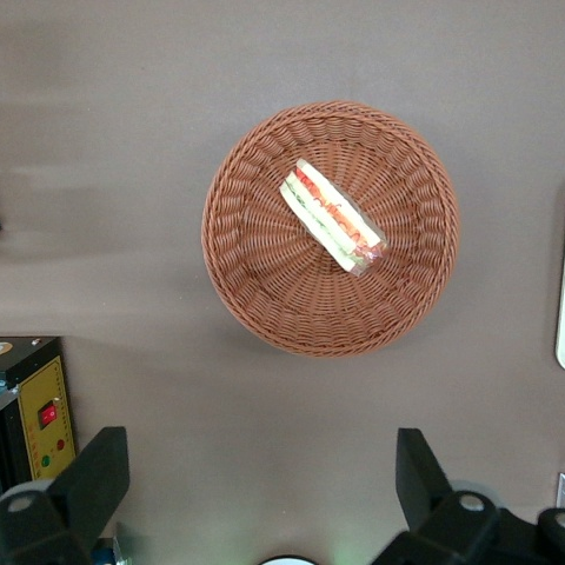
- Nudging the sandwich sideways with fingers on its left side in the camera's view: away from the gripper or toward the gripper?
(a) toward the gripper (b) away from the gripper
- (b)
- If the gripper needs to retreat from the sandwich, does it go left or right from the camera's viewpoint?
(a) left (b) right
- (a)
